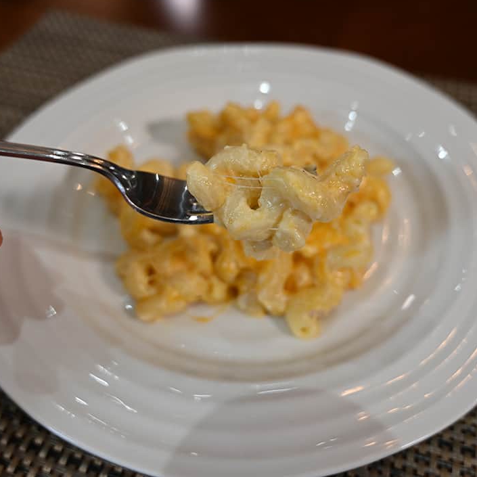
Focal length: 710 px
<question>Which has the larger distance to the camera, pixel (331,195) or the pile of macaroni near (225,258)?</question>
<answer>pile of macaroni near (225,258)</answer>
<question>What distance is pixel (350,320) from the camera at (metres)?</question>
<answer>0.313</answer>
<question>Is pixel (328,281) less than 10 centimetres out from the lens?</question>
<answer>No</answer>
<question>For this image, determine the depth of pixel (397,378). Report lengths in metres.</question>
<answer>0.277</answer>
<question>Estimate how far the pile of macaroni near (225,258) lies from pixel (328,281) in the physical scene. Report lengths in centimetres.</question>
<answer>4.7</answer>
